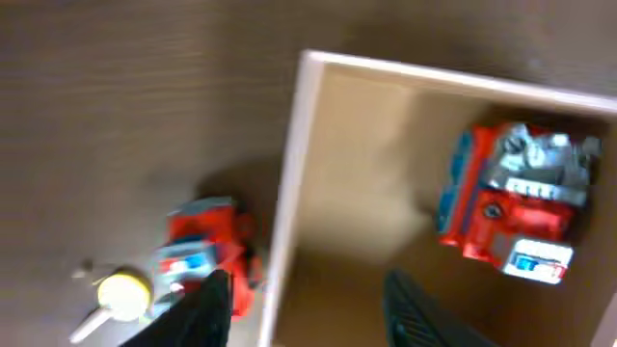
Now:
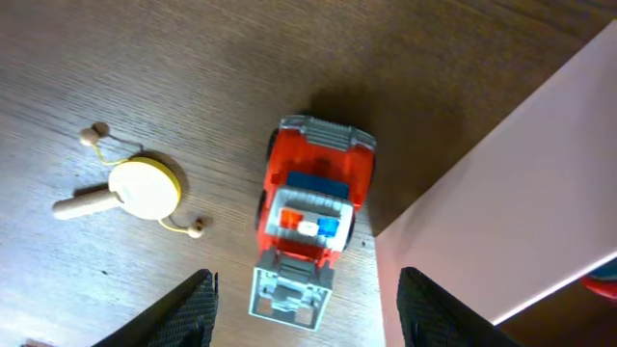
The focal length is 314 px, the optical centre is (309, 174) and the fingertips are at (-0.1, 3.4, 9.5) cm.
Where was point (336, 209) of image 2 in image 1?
[195, 248]
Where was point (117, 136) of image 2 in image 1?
[98, 264]
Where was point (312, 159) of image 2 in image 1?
[183, 225]
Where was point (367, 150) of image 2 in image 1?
[222, 207]
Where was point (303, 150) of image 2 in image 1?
[178, 223]
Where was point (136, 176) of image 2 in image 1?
[114, 288]
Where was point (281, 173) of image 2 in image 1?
[168, 242]
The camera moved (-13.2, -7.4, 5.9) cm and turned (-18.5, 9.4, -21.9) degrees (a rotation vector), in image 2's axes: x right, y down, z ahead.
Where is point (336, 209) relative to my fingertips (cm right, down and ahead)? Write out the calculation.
Same point in image 1: (195, 248)
Lens distortion: small
Corrected for the turn = (195, 248) rotated by (18.5, -9.4, 21.9) degrees = (132, 87)
Shift in x = 132 − 336 = -204 px
Pixels from centre = 132 − 309 = -177 px
Depth = (focal length × move right − pixels from centre × move ahead) ÷ shift = (314 × (-13.2) − (-177) × 5.9) ÷ (-204) = (-4144.8 − (-1044.3)) ÷ (-204) = -3100.5 ÷ (-204) = 15.2 cm
Right of the camera = (x − centre x) × depth ÷ focal length = (336 − 309) × 15.2 ÷ 314 = 1.3 cm
Down from the camera = (y − centre y) × depth ÷ focal length = (209 − 174) × 15.2 ÷ 314 = 1.7 cm
From the fingertips = (right, down, depth) − fingertips = (1.3, 1.7, 15.2) − (-0.1, 3.4, 9.5) = (1.4, -1.7, 5.7) cm
Would closing now pinch that exact spot? no
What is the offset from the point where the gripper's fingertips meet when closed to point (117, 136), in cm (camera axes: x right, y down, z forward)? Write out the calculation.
Same point in image 1: (98, 264)
Lens distortion: small
Corrected for the turn = (98, 264) rotated by (18.5, -9.4, 21.9) degrees = (12, 60)
Shift in x = 12 − 117 = -105 px
Pixels from centre = 12 − 309 = -297 px
Depth = (focal length × move right − pixels from centre × move ahead) ÷ shift = (314 × (-13.2) − (-297) × 5.9) ÷ (-105) = (-4144.8 − (-1752.3)) ÷ (-105) = -2392.5 ÷ (-105) = 22.8 cm
Right of the camera ≈ -14.1 cm
Down from the camera ≈ -2.8 cm
From the fingertips = (right, down, depth) − fingertips = (-14.1, -2.8, 22.8) − (-0.1, 3.4, 9.5) = (-14.0, -6.2, 13.3) cm
Would closing now pinch that exact spot? no
